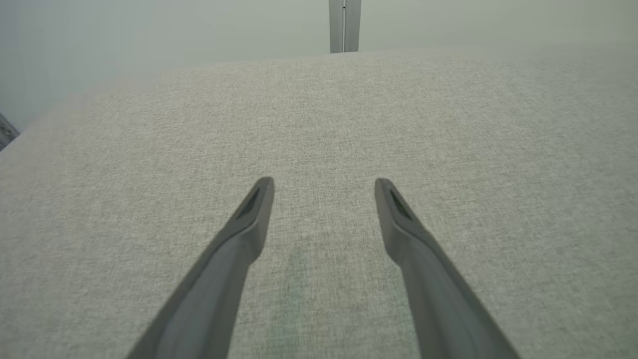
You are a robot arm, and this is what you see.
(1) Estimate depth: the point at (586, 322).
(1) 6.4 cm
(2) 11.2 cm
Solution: 2
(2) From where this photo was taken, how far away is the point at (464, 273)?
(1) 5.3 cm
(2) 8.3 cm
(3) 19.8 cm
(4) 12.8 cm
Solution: 4
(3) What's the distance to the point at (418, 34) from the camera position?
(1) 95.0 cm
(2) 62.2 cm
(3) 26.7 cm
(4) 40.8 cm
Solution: 2
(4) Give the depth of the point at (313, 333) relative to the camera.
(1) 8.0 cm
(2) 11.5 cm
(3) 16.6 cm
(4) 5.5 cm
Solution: 2
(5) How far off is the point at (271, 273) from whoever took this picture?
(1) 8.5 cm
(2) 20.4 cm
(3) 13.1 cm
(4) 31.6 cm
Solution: 3
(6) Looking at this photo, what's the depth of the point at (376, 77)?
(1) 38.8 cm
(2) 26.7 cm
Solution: 2
